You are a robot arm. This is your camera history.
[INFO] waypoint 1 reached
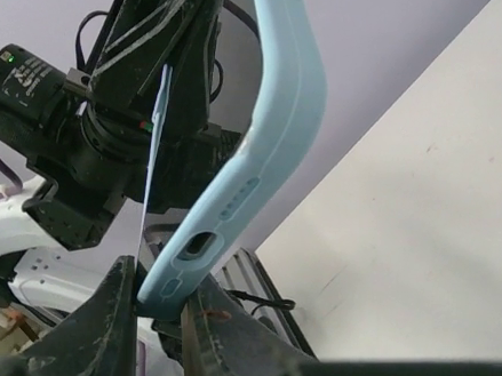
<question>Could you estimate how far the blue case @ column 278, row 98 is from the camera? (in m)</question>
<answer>0.092 m or so.</answer>
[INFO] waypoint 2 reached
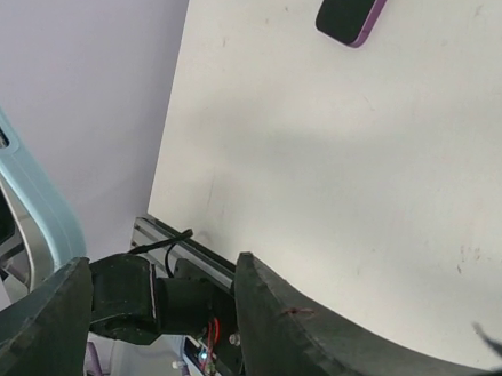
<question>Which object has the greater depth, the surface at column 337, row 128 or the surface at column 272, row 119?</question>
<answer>The surface at column 272, row 119 is the farther one.</answer>
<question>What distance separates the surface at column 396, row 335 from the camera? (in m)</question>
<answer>0.342 m.</answer>
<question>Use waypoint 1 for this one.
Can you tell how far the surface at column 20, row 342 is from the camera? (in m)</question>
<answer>I'd say 3.077 m.</answer>
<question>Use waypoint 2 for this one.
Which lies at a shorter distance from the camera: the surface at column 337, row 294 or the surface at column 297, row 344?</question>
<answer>The surface at column 297, row 344, by the look of it.</answer>
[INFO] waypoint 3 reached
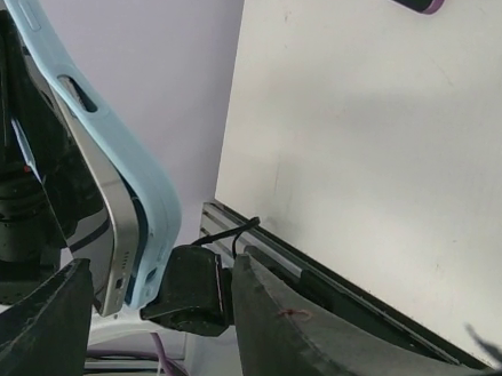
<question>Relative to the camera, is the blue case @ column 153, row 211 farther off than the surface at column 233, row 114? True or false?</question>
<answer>false</answer>
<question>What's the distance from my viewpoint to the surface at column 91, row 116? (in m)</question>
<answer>It's about 0.148 m away.</answer>
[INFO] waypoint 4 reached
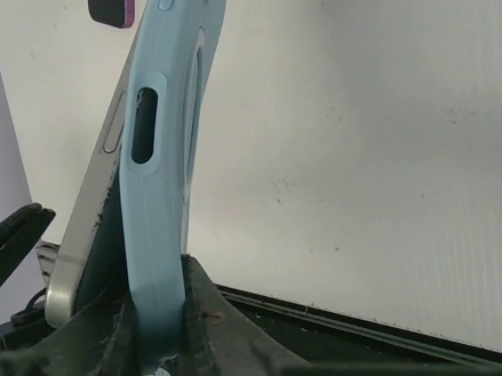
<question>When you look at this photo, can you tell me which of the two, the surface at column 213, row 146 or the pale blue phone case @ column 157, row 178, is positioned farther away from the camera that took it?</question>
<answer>The surface at column 213, row 146 sits farther back.</answer>
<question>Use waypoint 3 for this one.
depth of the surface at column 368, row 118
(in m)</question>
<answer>That's 0.447 m.</answer>
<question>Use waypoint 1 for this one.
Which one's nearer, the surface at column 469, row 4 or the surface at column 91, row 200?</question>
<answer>The nearer one is the surface at column 91, row 200.</answer>
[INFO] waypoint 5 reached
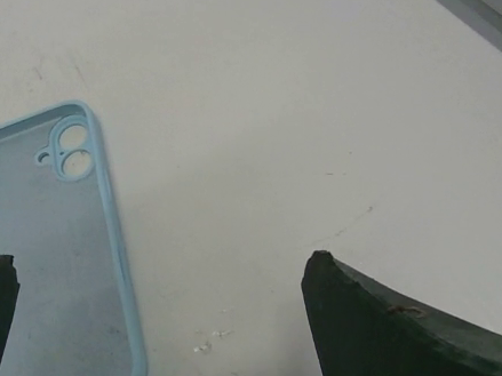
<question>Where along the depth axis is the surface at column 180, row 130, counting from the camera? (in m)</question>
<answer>It's 0.251 m away.</answer>
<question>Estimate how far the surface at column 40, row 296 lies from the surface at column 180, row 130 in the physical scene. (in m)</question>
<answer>That's roughly 0.107 m.</answer>
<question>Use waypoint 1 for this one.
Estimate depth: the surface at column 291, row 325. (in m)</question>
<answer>That's 0.590 m.</answer>
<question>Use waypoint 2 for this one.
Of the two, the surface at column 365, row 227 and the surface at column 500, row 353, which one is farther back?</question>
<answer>Probably the surface at column 365, row 227.</answer>
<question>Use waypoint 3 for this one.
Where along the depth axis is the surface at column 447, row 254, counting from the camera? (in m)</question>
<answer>I'd say 0.348 m.</answer>
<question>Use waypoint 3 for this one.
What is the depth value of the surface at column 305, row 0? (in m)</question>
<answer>Roughly 0.584 m from the viewpoint.</answer>
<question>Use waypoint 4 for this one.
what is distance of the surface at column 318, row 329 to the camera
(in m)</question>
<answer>About 0.319 m.</answer>
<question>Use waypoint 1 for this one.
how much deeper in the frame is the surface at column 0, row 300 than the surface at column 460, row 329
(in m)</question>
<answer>Roughly 0.091 m.</answer>
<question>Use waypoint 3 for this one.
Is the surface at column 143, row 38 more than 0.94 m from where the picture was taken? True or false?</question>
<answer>false</answer>
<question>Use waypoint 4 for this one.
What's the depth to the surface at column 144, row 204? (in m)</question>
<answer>Around 0.109 m.</answer>
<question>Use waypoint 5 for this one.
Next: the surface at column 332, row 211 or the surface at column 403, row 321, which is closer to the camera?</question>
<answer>The surface at column 403, row 321 sits closer.</answer>
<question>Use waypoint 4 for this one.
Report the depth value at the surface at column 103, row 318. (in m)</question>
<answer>It's about 0.090 m away.</answer>
